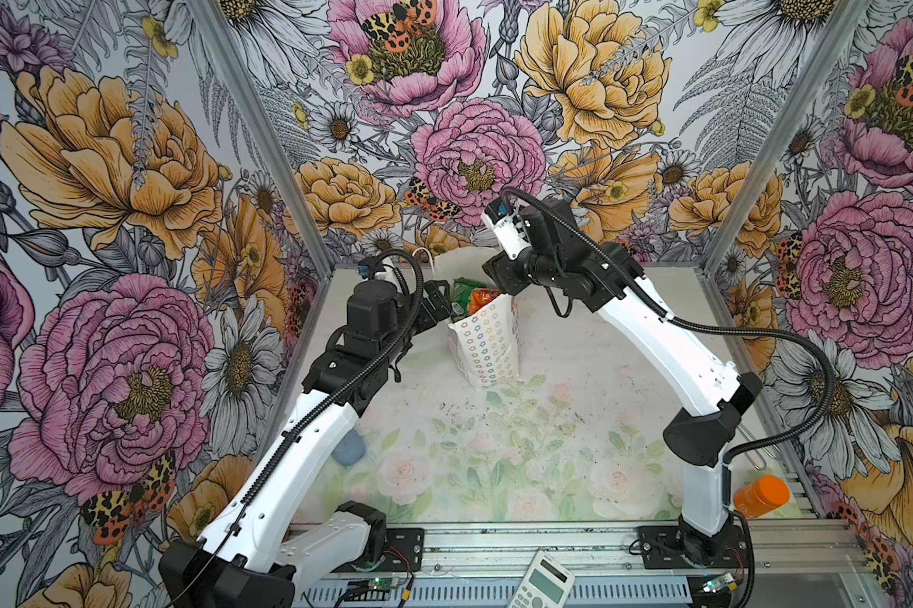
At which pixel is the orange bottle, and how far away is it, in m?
(766, 494), 0.724 m
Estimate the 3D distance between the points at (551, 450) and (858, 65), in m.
0.96
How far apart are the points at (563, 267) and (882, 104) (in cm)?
68.8
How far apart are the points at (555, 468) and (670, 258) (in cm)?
78.2
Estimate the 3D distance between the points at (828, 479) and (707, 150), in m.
0.78
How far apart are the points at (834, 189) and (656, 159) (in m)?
0.37
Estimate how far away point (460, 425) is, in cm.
91.4
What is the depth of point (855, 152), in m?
0.77
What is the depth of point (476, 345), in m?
0.82
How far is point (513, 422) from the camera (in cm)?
91.7
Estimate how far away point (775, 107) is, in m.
0.91
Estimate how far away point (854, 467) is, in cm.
77.4
